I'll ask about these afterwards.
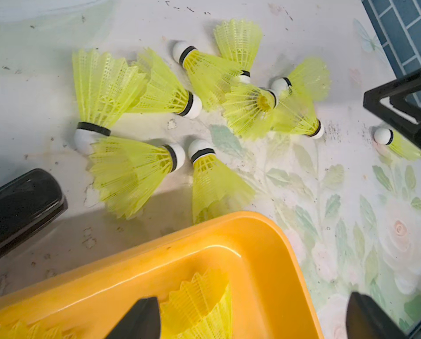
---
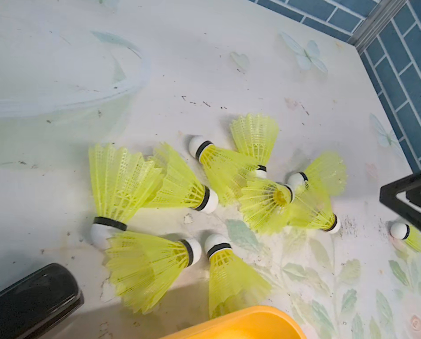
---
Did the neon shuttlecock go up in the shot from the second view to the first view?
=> yes
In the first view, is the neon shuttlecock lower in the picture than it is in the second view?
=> no
